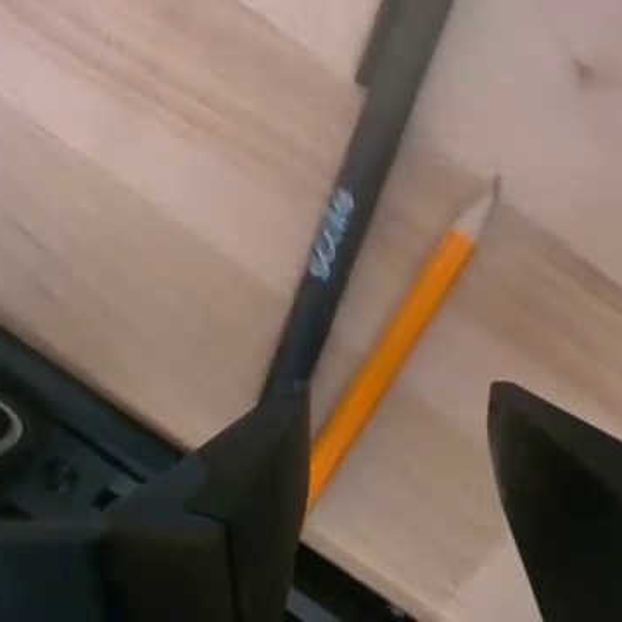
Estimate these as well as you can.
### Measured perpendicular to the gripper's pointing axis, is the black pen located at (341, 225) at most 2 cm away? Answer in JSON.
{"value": false}

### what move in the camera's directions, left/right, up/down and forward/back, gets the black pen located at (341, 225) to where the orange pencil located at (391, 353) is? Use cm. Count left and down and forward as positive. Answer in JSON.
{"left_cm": -1.1, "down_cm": 2.7, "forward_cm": 0.6}

